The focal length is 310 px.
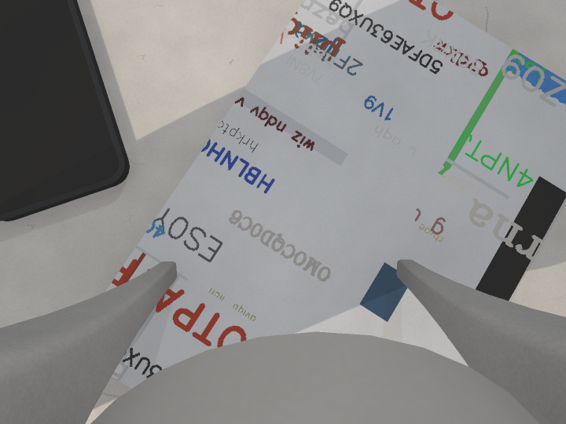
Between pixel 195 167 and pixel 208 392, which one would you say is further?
pixel 195 167

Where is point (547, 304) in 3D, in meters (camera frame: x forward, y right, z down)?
(0.151, 0.128, 0.045)

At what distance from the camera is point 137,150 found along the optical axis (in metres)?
0.153

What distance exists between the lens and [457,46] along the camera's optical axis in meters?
0.144

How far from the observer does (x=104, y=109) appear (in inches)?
5.76

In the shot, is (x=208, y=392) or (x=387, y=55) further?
(x=387, y=55)

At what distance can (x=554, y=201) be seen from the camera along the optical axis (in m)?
0.139

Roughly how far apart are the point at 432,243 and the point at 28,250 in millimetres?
187

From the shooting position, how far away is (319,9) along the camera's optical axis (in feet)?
0.474

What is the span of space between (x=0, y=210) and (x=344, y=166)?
0.157 m

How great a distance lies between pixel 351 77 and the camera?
14.2cm

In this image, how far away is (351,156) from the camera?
5.46 inches

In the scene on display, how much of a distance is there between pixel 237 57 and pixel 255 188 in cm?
7.3

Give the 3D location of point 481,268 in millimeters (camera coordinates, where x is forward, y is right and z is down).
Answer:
(135, 87, 25)

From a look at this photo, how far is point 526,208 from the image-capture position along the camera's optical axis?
0.138 m

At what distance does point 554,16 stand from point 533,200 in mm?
106
